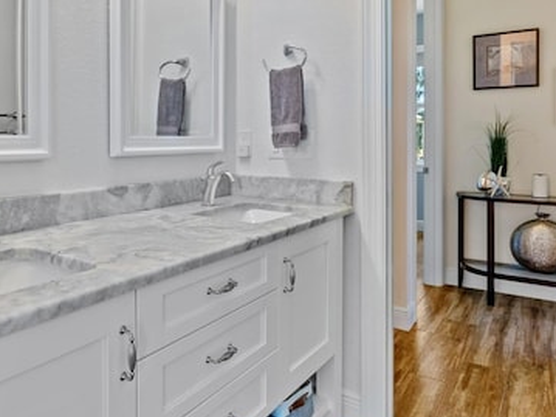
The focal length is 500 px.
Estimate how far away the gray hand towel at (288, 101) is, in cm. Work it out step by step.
Edge pixels: (284, 67), (290, 148)
Real size ~ 33.4 cm
Apparent size = sqrt((290 - 284)**2 + (148 - 67)**2) = 81 px
Depth = focal length * real size / apparent size = 500 * 33.4 / 81 = 206.2 cm
